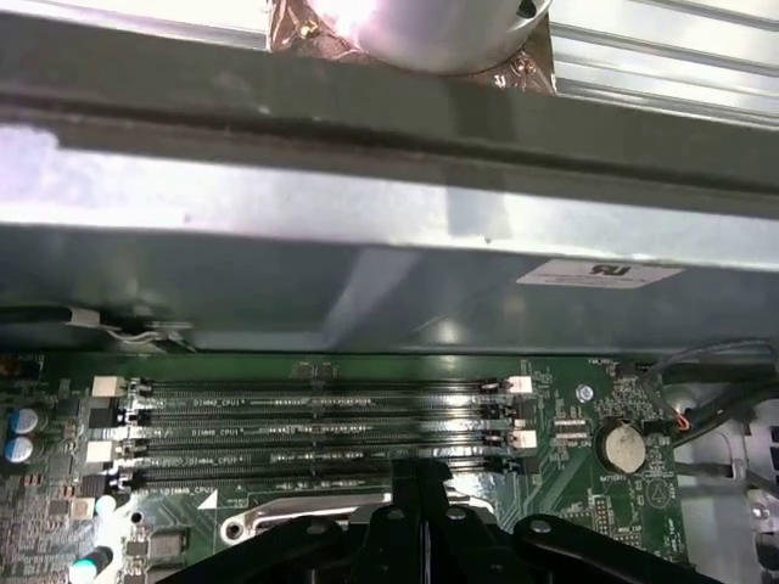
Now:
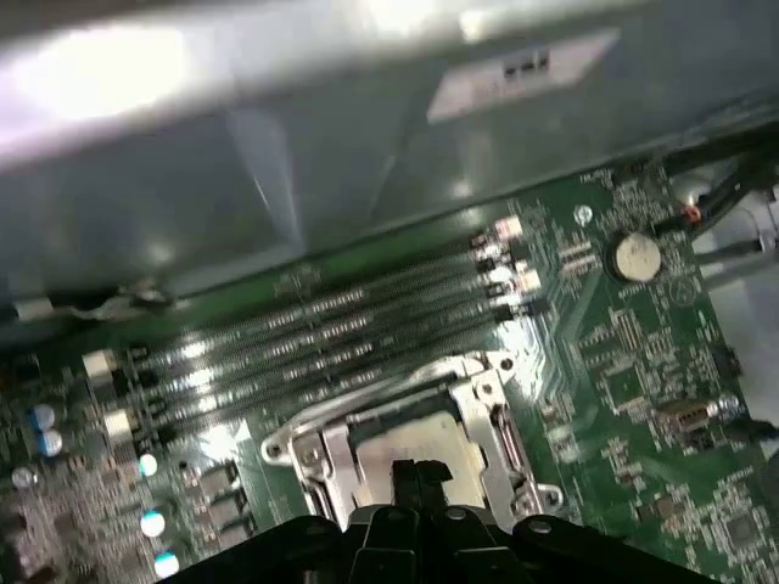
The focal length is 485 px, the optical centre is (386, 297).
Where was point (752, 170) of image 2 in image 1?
[732, 401]
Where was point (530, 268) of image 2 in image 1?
[528, 427]
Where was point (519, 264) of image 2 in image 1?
[518, 420]
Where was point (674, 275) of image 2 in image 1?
[653, 476]
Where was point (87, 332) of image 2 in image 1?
[102, 353]
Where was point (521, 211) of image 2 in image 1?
[531, 372]
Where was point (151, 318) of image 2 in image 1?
[167, 359]
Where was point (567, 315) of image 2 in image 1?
[550, 483]
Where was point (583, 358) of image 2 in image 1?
hidden
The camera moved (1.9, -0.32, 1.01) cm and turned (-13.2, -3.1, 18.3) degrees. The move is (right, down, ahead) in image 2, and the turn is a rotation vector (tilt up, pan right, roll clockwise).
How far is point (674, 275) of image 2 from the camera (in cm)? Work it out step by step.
Same point in image 1: (653, 476)
Lens distortion: small
Corrected for the turn = (653, 476) rotated by (13.2, 3.1, -18.3) degrees = (703, 268)
Shift in x = 703 - 674 = 29 px
Pixels from centre = 703 - 386 = 317 px
Depth = (focal length * move right - pixels from centre * move ahead) / shift = (485 * 1.9 - 317 * 1.01) / 29 = (921.5 - 320.17) / 29 = 601.33 / 29 = 20.7 cm
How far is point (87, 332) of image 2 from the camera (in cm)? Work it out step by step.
Same point in image 1: (102, 353)
Lens distortion: small
Corrected for the turn = (102, 353) rotated by (13.2, 3.1, -18.3) degrees = (154, 321)
Shift in x = 154 - 87 = 67 px
Pixels from centre = 154 - 386 = -232 px
Depth = (focal length * move right - pixels from centre * move ahead) / shift = (485 * 1.9 - (-232) * 1.01) / 67 = (921.5 - (-234.32)) / 67 = 1155.82 / 67 = 17.3 cm
